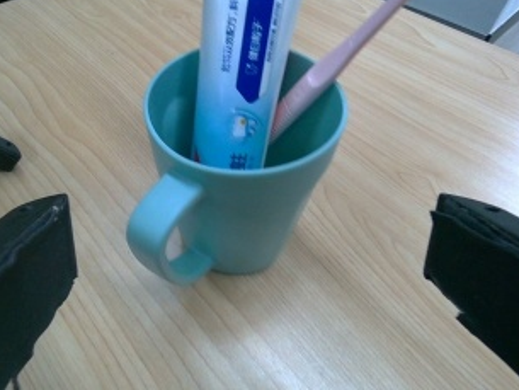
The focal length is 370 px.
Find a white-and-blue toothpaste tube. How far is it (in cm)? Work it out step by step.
Position in the image: (240, 67)
Edge pixels: (197, 69), (282, 76)
Apparent size = sqrt((282 - 197)**2 + (76 - 69)**2) = 85 px
Actual size ~ 3.7 cm
Depth = focal length * actual size / apparent size = 370 * 3.7 / 85 = 16.1 cm
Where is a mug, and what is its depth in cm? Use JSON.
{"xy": [244, 172], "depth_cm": 13.1}
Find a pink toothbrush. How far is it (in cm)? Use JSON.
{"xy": [332, 53], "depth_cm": 15.5}
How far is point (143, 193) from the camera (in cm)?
25.3
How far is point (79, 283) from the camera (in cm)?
21.3
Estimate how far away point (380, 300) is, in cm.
20.4
